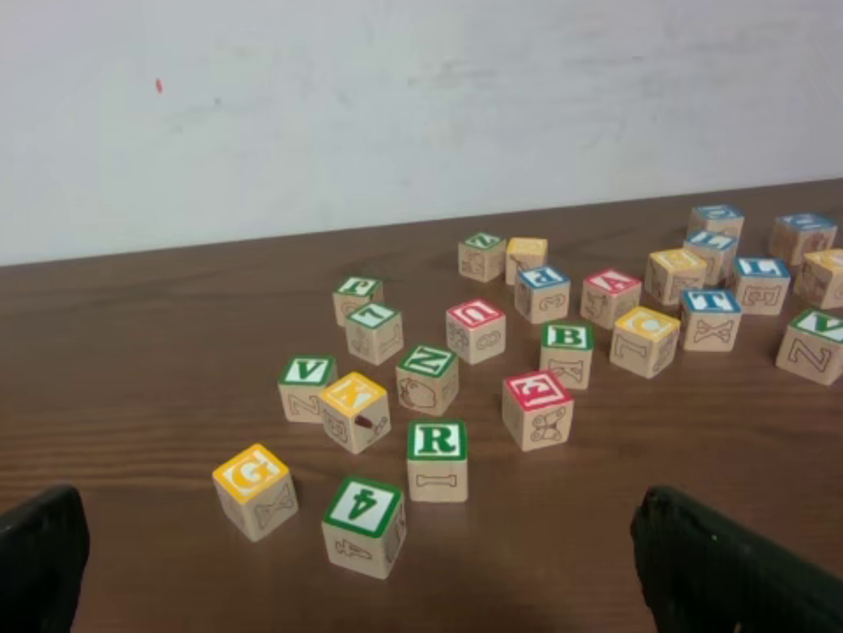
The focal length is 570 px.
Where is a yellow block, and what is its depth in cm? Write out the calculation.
Location: (650, 324)
Edges: (627, 315), (669, 332)
Size in the image = √((669 − 627)² + (332 − 315)²) = 45 px
Real size ≈ 2.7 cm
Distance = focal length × real size ÷ size in the image = 570 × 2.7 ÷ 45 = 34.2 cm
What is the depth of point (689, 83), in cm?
53.8
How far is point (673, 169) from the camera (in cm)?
58.1
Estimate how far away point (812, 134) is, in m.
0.562
